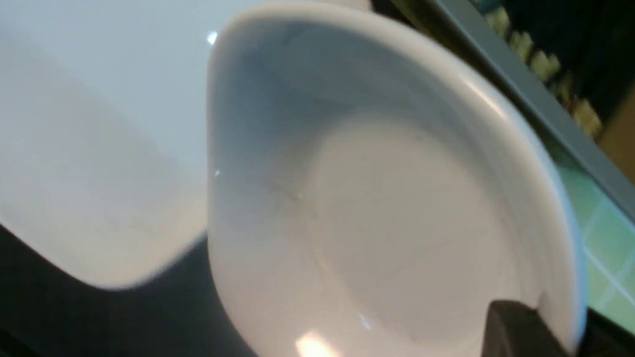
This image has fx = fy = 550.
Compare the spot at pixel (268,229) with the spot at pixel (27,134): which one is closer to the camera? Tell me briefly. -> The spot at pixel (268,229), by the look of it.
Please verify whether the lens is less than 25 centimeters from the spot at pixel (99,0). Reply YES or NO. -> NO.
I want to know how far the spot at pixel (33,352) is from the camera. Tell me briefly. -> Looks like 31.7 centimeters.
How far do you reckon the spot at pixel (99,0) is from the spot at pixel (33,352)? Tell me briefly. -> Somewhere around 20.2 centimeters.
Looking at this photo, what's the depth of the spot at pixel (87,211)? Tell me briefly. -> Estimated at 32.0 centimeters.
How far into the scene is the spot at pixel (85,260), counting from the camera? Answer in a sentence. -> It's roughly 32.1 centimeters from the lens.
